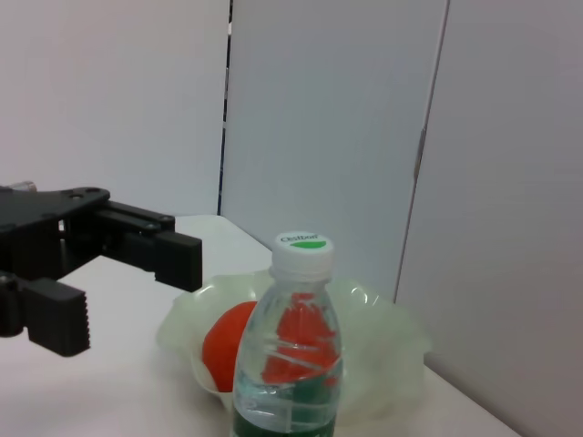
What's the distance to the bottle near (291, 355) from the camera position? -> 277 millimetres.
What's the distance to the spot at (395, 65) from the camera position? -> 530 millimetres.
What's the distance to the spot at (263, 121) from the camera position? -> 747 millimetres.
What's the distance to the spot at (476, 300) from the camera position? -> 474 millimetres.
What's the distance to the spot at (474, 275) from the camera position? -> 474 millimetres.
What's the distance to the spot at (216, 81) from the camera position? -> 811 millimetres.
